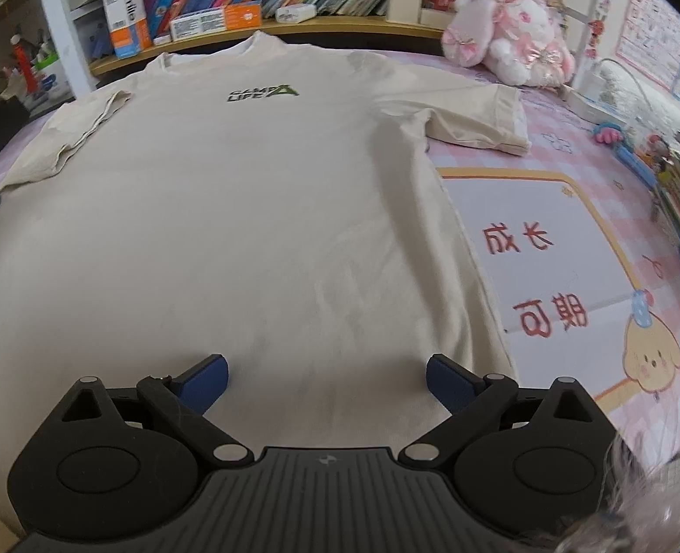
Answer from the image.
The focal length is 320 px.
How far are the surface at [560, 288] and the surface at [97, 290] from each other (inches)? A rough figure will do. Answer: 12
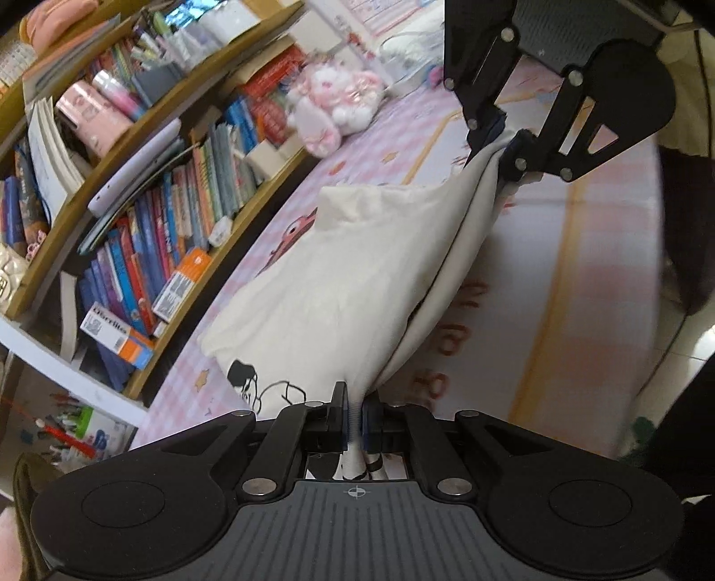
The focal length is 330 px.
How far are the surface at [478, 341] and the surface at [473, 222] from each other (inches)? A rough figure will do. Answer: 3
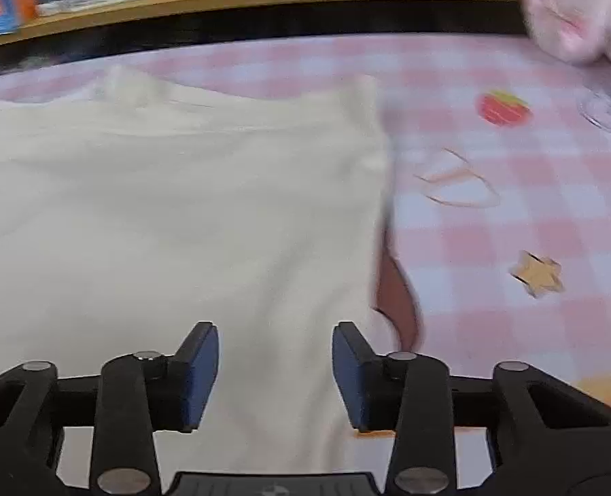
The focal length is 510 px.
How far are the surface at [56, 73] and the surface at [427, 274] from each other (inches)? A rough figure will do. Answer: 16
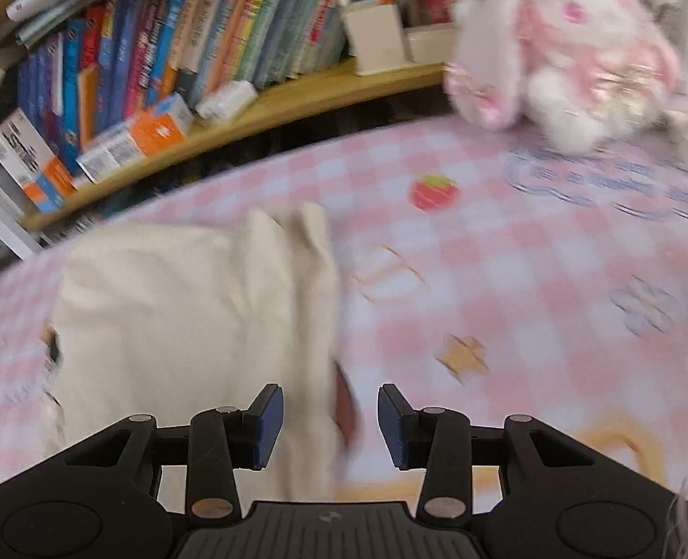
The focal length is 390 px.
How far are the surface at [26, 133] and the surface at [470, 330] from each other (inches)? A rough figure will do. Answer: 22
